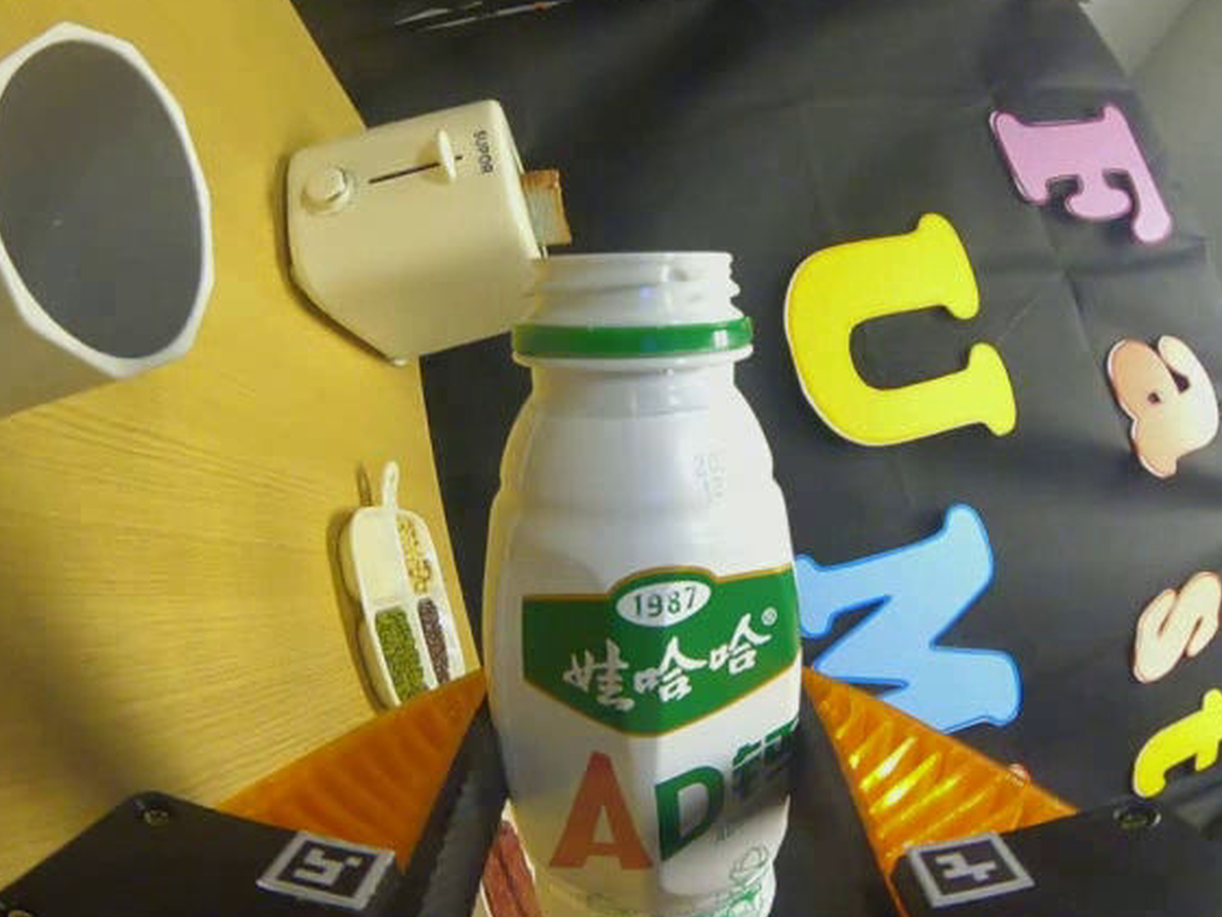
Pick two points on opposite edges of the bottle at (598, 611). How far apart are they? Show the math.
True size ~ 5.0 cm
Edges: (487, 611), (795, 611)
Size in the image = 795 - 487 = 308 px
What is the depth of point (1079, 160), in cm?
112.2
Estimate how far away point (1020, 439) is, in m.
0.931
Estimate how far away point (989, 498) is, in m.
0.898
